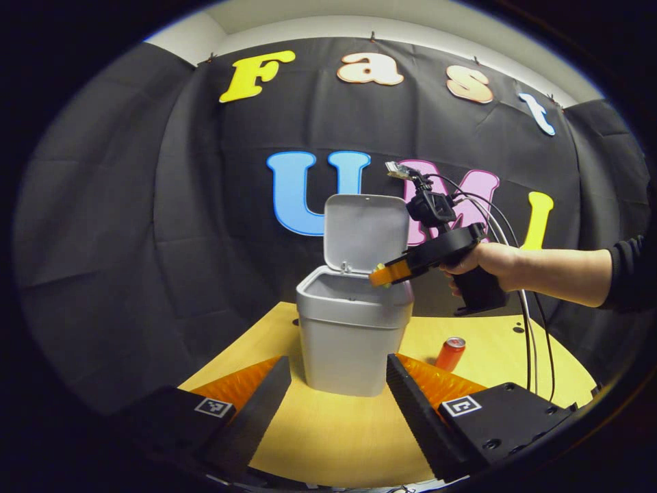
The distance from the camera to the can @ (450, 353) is 41.9 cm.
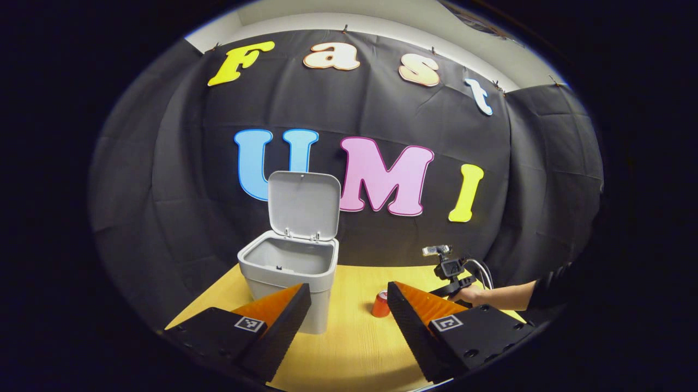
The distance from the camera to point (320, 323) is 32.5 cm.
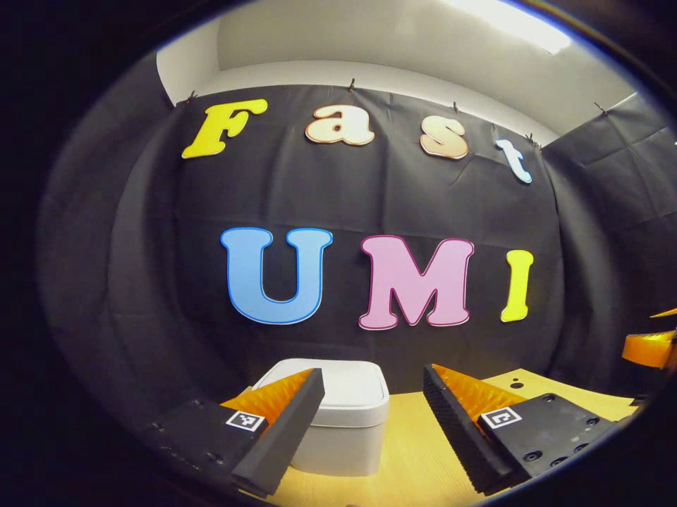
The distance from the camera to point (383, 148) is 65.9 cm.
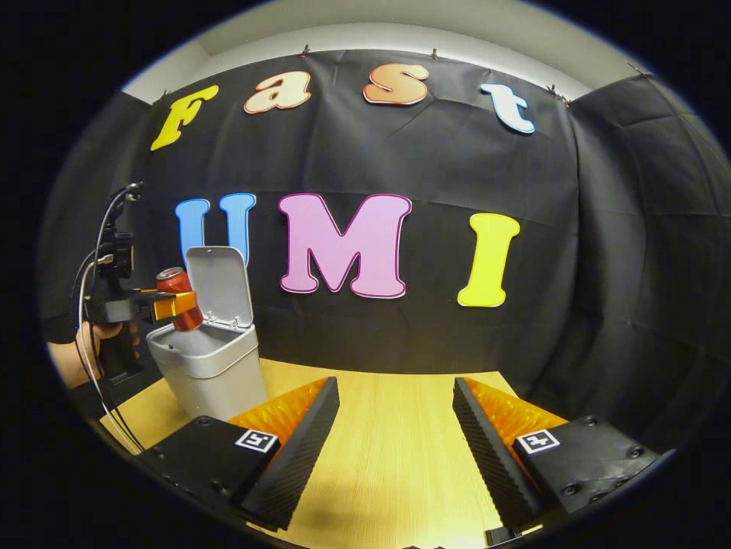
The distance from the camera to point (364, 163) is 62.9 cm.
